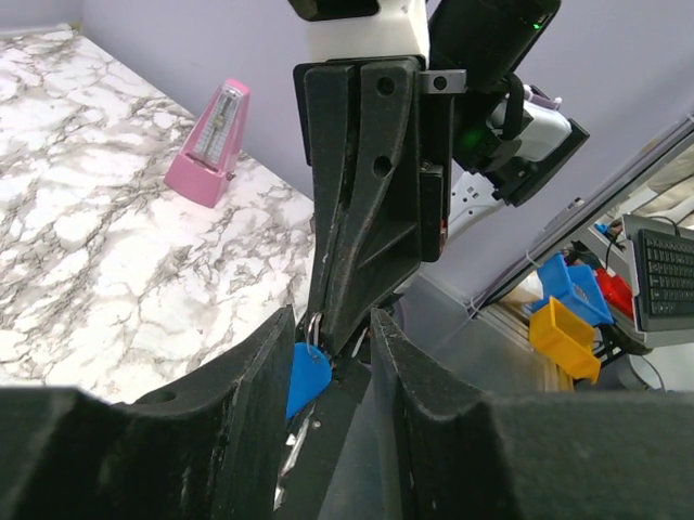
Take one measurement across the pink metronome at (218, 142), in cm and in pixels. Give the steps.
Physical span ≈ 20.4 cm
Endpoints: (186, 196), (249, 92)
Span in pixels = √((249 - 186)² + (196 - 92)²) = 122 px
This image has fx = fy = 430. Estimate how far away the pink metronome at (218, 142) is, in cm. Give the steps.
Distance from the camera = focal length · physical span / span in pixels = 430 · 20.4 / 122 = 71.9 cm
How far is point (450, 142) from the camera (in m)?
0.206
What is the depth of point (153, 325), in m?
0.552
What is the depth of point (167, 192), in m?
0.710
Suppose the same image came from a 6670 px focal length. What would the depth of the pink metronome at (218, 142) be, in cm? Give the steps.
Distance from the camera = focal length · physical span / span in pixels = 6670 · 20.4 / 122 = 1115.3 cm
